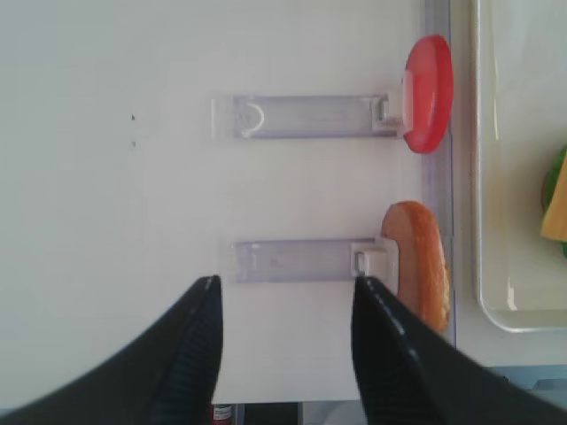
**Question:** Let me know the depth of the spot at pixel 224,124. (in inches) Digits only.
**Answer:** 13.6

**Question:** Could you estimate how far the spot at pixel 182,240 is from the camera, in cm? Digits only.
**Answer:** 34.0

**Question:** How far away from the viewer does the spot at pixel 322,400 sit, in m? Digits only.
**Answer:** 0.346

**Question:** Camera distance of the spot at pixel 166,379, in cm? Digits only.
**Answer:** 6.9

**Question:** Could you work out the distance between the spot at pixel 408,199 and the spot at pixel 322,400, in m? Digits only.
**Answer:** 0.174

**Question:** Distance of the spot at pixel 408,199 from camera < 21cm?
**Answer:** Nope

